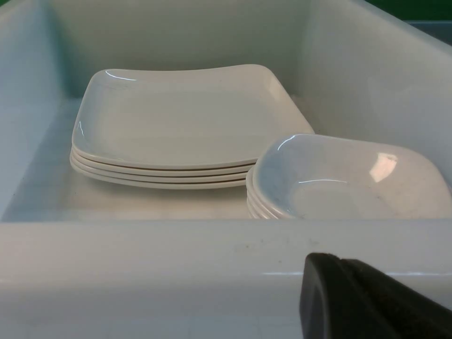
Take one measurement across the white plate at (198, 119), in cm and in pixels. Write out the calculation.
True size: about 24.5 cm
Edges: (76, 122), (301, 114)
Size in the image = sqrt((301 - 76)^2 + (122 - 114)^2) = 225 px
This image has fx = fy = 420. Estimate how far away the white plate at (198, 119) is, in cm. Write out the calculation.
Distance = focal length * true size / size in the image = 420 * 24.5 / 225 = 45.7 cm
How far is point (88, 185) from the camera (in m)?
0.420
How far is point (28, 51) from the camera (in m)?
0.474
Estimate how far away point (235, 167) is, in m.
0.374
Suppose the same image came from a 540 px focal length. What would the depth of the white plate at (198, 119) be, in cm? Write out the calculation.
Distance = focal length * true size / size in the image = 540 * 24.5 / 225 = 58.8 cm
